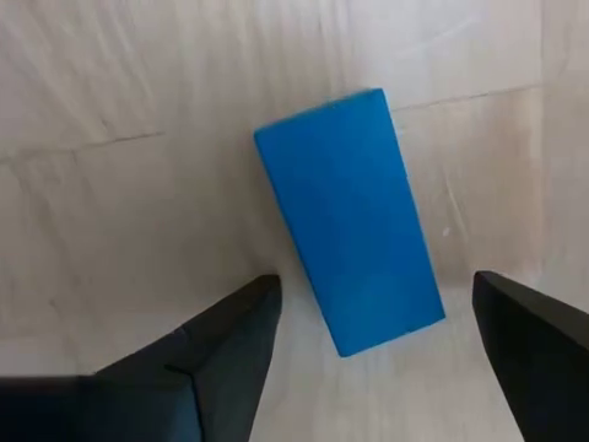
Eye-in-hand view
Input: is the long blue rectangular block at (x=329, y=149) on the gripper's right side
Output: no
